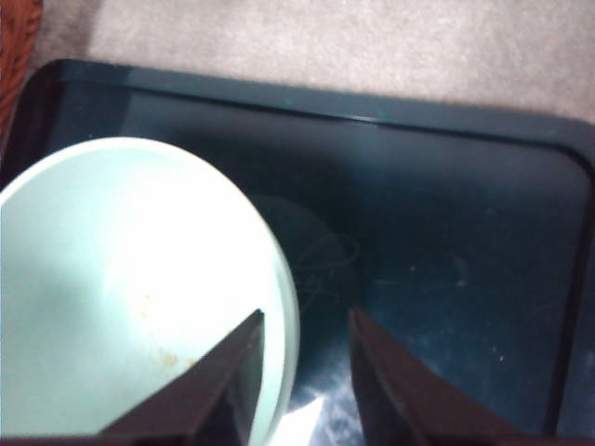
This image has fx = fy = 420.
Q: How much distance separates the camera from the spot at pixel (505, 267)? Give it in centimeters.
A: Approx. 15 centimeters.
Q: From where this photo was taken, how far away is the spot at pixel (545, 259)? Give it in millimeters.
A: Approx. 148 millimeters.
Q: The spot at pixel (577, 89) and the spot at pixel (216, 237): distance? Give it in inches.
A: Approx. 6 inches.
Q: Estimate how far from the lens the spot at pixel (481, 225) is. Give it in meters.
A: Approx. 0.15 meters.
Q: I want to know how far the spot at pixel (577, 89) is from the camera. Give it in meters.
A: Approx. 0.15 meters.
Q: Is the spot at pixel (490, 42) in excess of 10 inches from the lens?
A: Nope.
